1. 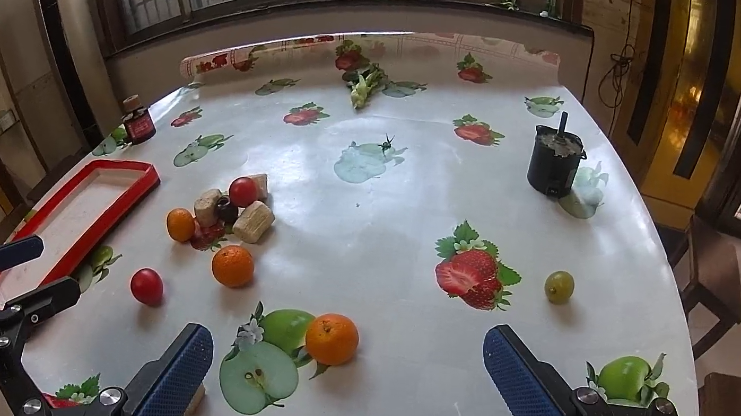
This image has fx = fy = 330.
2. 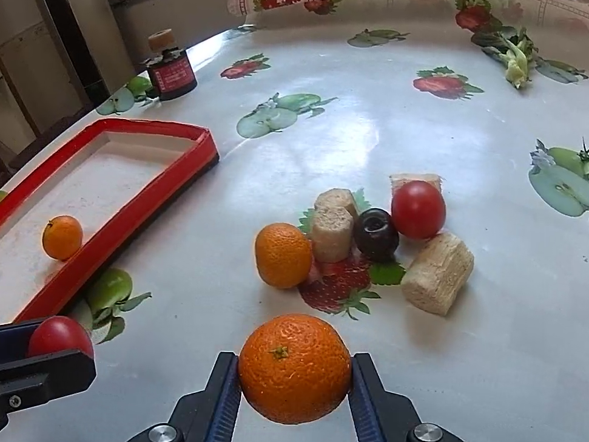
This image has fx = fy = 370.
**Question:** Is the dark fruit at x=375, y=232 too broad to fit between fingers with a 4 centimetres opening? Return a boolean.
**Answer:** false

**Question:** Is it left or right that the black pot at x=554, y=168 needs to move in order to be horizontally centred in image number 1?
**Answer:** left

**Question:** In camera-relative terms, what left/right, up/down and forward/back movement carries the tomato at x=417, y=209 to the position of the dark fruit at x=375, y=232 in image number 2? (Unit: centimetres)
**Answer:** left by 1.8, down by 1.1, forward by 1.6

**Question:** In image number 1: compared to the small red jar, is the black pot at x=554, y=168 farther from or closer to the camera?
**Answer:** closer

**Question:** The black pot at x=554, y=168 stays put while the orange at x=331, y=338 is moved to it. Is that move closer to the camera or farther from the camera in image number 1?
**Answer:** farther

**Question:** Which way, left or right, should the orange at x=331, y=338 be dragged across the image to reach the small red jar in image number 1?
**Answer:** left

